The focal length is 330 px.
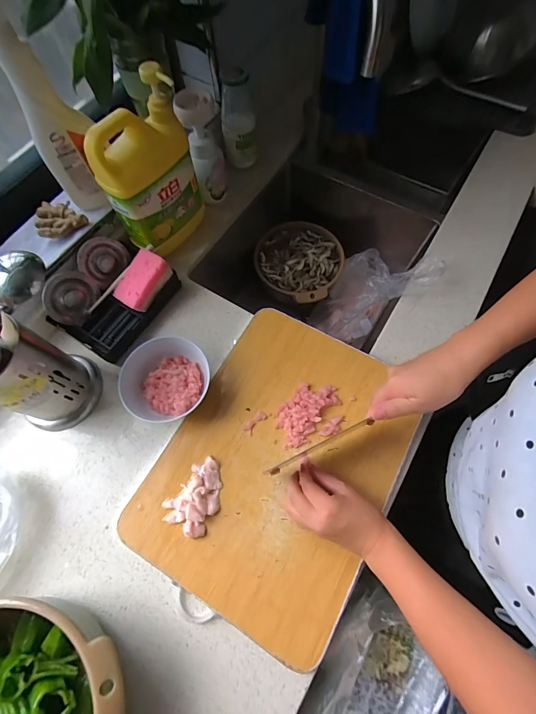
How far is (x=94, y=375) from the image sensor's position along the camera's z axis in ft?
1.769

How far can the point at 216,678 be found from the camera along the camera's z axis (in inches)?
15.23

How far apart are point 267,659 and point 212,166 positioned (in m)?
0.740

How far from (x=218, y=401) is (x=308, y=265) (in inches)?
17.12

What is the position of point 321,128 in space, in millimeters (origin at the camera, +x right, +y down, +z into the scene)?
(117, -501, 723)

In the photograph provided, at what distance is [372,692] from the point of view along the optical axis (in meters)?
0.455

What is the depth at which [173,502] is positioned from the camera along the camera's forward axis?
1.447ft

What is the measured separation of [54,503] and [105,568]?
115mm

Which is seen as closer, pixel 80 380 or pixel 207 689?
pixel 207 689

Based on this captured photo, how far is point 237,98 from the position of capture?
0.612m

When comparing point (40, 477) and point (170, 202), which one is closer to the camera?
point (40, 477)

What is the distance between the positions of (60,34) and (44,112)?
30.9 cm

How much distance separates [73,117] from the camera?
1.469 feet

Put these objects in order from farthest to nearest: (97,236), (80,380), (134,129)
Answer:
(97,236)
(80,380)
(134,129)

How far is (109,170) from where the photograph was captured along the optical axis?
0.441m

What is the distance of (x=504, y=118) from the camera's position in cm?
72.9

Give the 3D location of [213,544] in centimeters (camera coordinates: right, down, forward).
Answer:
(-7.0, 24.2, 42.5)

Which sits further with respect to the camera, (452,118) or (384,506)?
(452,118)

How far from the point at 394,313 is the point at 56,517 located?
1.948 feet

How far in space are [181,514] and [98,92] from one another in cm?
63.1

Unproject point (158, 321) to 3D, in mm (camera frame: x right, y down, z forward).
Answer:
(-189, -61, 570)

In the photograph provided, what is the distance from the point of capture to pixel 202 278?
3.101ft

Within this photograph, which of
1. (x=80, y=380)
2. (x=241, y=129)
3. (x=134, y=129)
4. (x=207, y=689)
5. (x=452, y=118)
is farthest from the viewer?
(x=452, y=118)
